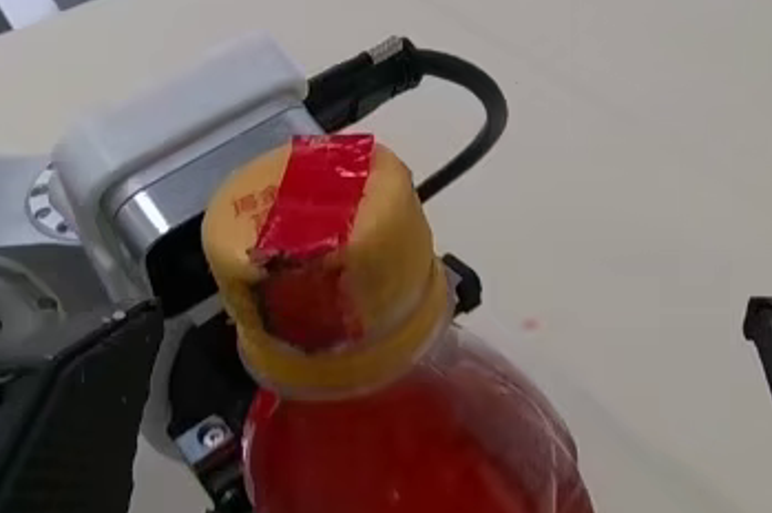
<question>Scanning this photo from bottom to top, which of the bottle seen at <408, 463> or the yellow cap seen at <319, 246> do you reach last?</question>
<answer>the yellow cap</answer>
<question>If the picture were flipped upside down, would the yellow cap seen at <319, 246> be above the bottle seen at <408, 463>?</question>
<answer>no</answer>
